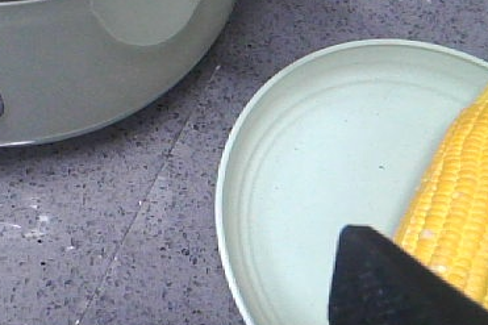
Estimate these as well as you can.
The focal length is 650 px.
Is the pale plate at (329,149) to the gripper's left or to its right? right
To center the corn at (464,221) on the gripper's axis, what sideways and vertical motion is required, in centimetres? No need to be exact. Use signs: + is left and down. -14, 7
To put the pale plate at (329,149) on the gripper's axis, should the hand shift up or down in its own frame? down
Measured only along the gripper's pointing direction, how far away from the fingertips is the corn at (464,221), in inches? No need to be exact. 6
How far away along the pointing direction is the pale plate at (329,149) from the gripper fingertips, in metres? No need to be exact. 0.20
